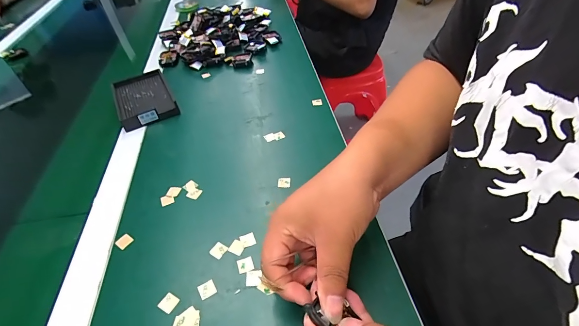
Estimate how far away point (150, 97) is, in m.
0.535
